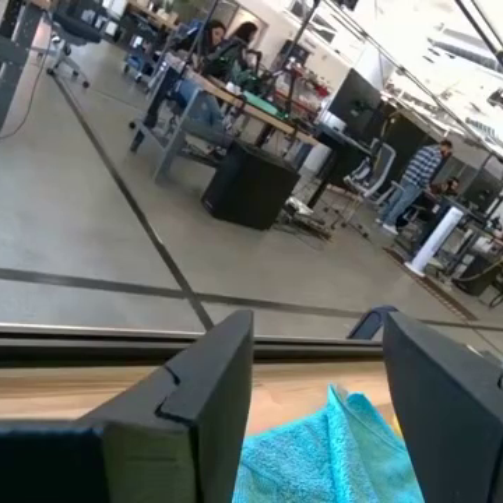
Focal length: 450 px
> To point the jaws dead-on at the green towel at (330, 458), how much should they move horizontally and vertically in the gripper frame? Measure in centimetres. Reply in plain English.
The in-plane displacement from the gripper axis to the green towel at (330, 458) amounts to 2.6 cm right and 23.3 cm down.
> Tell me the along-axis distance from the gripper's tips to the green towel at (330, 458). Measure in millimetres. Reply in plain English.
In the pointing direction, the distance still to close between the jaws and the green towel at (330, 458) is 201 mm.
